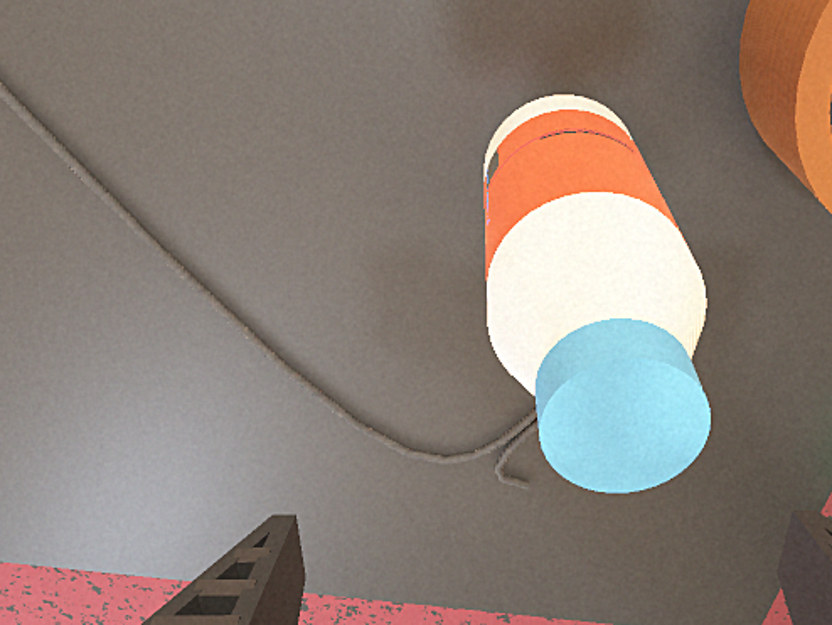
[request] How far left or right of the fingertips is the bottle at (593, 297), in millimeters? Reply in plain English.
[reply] The left-right offset of the bottle at (593, 297) with respect to the end effector is 12 mm to the right.
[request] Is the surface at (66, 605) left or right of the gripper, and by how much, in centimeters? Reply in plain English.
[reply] The lateral offset of the surface at (66, 605) from the gripper fingertips is 19.1 cm to the left.
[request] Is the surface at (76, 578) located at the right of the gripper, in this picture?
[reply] Nope
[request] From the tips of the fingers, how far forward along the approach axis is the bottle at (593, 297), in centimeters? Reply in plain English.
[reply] The approach depth from the fingertips to the bottle at (593, 297) is about 4.2 cm.
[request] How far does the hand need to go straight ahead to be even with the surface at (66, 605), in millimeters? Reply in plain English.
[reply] To be level with the surface at (66, 605), the gripper must still advance 157 mm.
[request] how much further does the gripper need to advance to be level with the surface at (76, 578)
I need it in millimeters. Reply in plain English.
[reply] The remaining forward travel before the fingers are even with the surface at (76, 578) is 156 mm.
